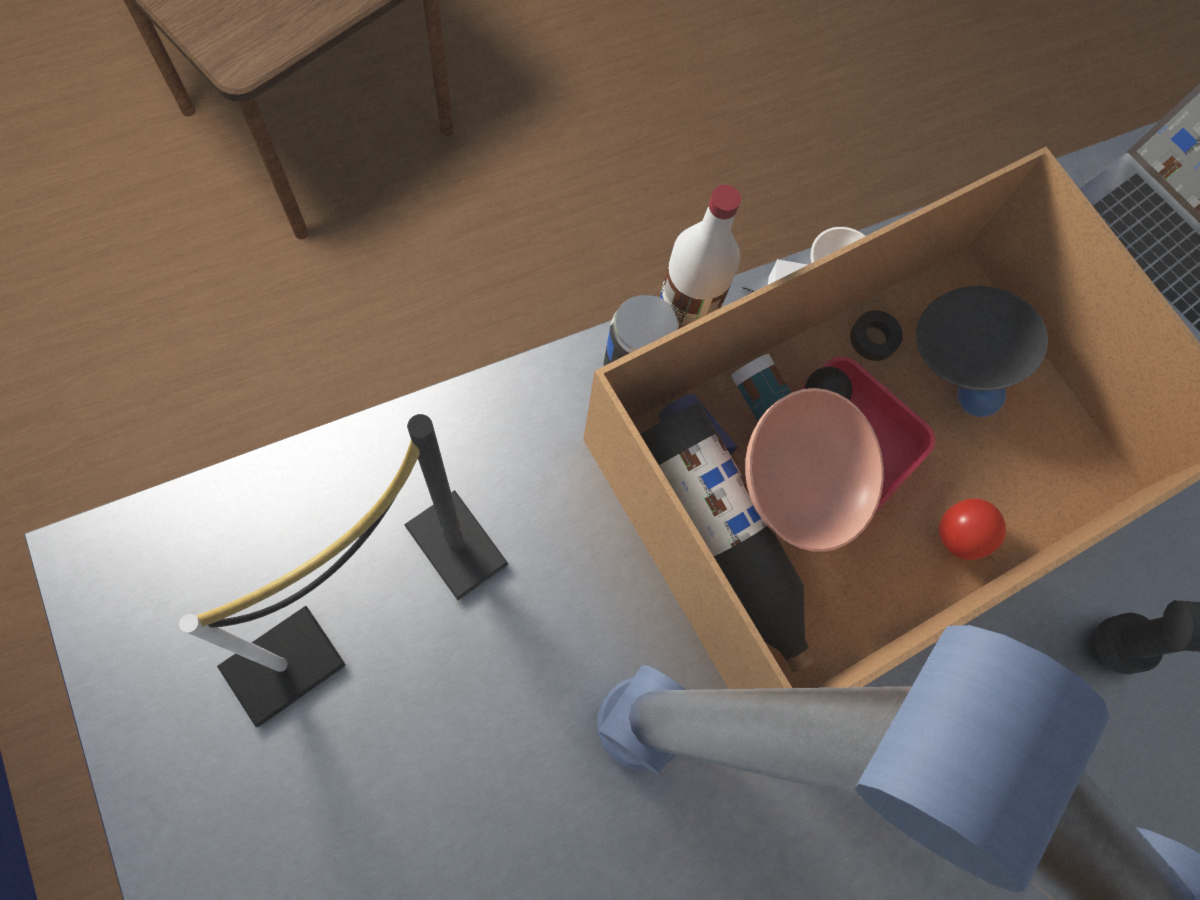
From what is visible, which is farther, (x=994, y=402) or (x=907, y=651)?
(x=994, y=402)

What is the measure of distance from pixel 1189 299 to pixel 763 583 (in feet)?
2.49

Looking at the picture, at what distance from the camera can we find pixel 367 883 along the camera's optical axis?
1059mm

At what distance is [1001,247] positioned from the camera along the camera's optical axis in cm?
128.8

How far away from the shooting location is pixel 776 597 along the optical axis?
1.06 m

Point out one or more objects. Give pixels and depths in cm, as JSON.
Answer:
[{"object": "bottle", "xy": [704, 260], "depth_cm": 107.8}]

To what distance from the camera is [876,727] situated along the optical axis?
473mm

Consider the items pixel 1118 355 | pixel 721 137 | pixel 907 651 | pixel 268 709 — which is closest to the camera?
pixel 907 651

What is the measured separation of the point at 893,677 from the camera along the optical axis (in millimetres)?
1166

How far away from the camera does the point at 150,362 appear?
6.242 feet

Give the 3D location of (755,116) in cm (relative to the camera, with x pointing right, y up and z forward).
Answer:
(34.0, 72.9, 217.5)

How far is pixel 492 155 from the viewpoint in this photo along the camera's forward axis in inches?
82.59

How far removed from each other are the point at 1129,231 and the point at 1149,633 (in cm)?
57.8

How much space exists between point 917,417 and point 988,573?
0.682ft

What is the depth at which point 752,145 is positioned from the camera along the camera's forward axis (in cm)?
215.1

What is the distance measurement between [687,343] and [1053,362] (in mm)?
544

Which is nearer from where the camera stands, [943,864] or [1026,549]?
[943,864]

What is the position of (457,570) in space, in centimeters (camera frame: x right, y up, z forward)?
(-16.5, -14.0, 115.5)
